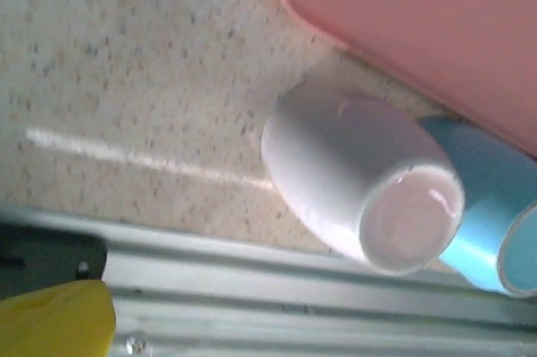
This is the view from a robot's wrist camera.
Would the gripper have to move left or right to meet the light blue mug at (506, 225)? right
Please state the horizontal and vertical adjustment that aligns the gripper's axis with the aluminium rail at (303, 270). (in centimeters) left 1.8 centimeters, down 13.9 centimeters
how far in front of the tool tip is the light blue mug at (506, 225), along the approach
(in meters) 0.102 meters
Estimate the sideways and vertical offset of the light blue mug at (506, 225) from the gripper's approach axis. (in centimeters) right 8.3 centimeters, down 5.6 centimeters
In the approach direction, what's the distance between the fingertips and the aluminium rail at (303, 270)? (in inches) 6.3 inches
